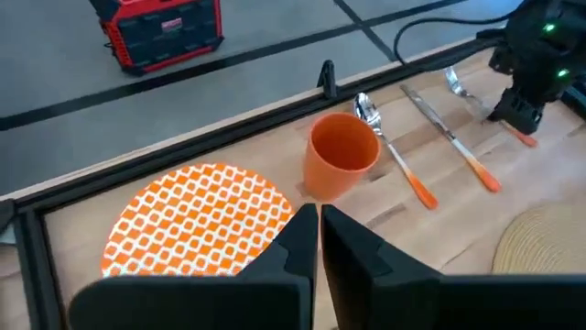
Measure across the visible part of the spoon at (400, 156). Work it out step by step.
Real size ~ 20.1 cm
Edge pixels: (355, 97), (437, 205)
Apparent size = sqrt((437 - 355)**2 + (205 - 97)**2) = 136 px
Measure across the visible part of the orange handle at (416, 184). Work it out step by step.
Real size ~ 6.5 cm
Edge pixels: (406, 170), (434, 207)
Apparent size = sqrt((434 - 406)**2 + (207 - 170)**2) = 46 px
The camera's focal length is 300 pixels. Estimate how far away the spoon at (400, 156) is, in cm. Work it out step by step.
Distance = focal length * real size / apparent size = 300 * 20.1 / 136 = 44.3 cm
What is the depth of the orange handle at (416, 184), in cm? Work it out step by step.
Distance = focal length * real size / apparent size = 300 * 6.5 / 46 = 42.4 cm
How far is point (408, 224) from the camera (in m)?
0.396
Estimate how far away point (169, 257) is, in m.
0.323
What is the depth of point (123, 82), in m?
1.458
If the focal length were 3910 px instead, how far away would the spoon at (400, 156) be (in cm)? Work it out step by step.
Distance = focal length * real size / apparent size = 3910 * 20.1 / 136 = 577.9 cm
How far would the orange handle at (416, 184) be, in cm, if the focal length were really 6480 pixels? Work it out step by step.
Distance = focal length * real size / apparent size = 6480 * 6.5 / 46 = 915.7 cm
